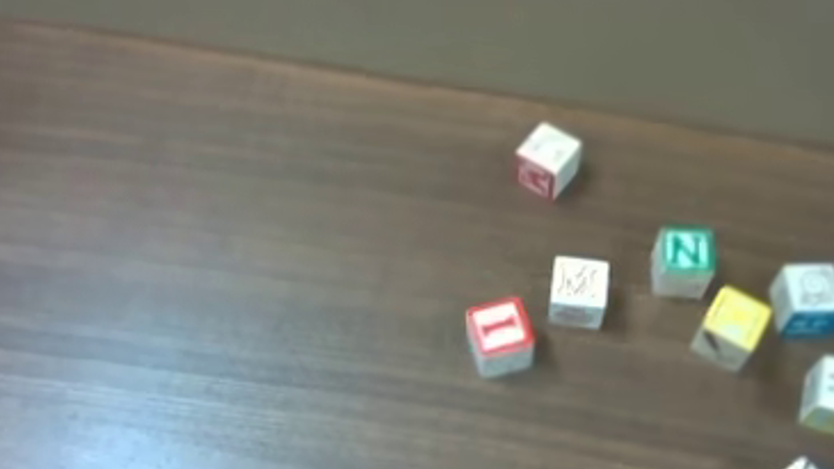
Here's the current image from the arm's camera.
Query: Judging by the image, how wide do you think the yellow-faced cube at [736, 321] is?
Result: 1.2 in.
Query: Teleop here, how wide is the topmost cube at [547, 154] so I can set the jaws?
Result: 1.5 in.
